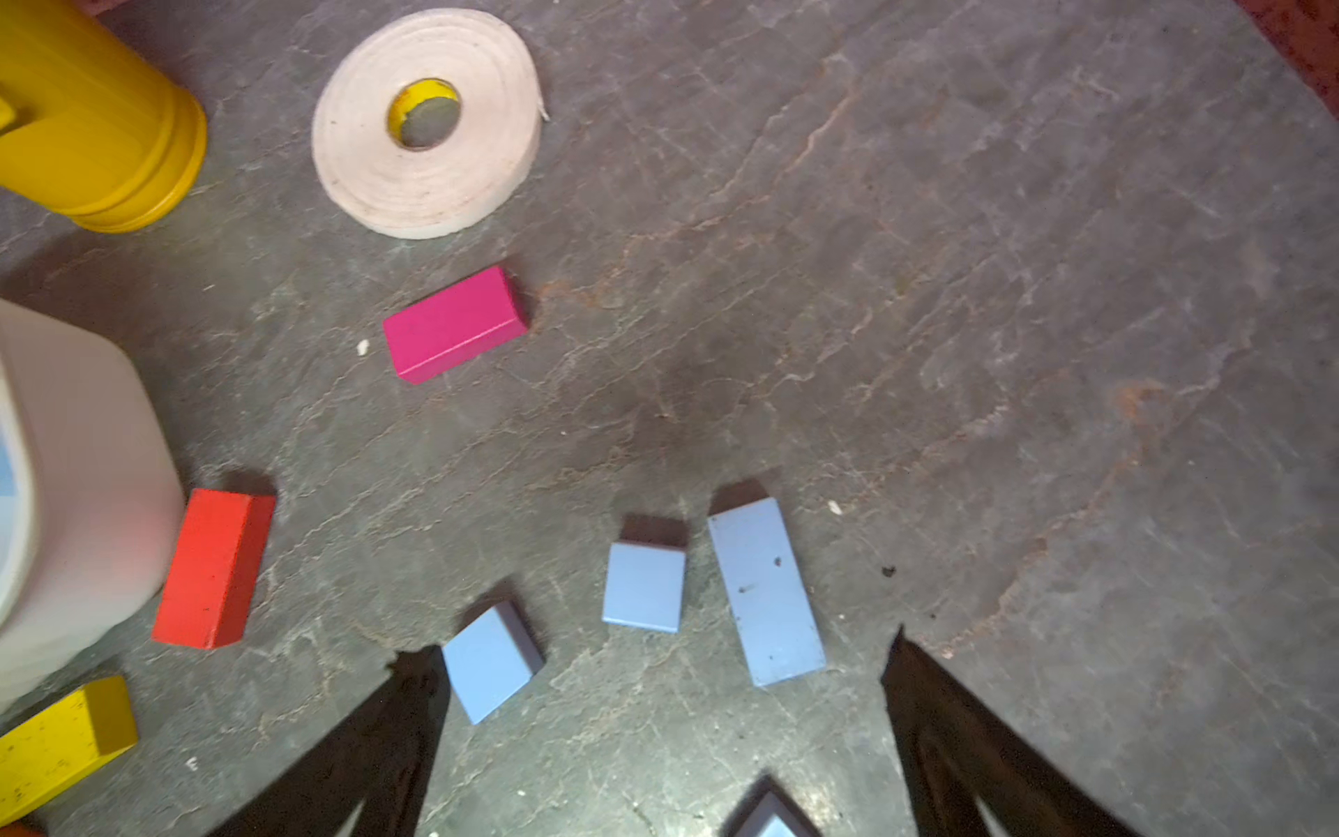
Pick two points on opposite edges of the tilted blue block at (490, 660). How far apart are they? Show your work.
True size ≈ 3.1 cm
Edges: (464, 628), (515, 692)
Size in pixels = √((515 − 464)² + (692 − 628)²) = 82 px
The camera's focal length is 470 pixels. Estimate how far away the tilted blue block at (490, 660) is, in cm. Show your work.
Distance from the camera = focal length × true size / size in pixels = 470 × 3.1 / 82 = 17.8 cm
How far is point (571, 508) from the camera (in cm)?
20.7
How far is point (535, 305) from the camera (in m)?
0.227
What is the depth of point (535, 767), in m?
0.188
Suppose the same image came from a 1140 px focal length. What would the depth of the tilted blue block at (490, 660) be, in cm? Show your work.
Distance from the camera = focal length × true size / size in pixels = 1140 × 3.1 / 82 = 43.1 cm
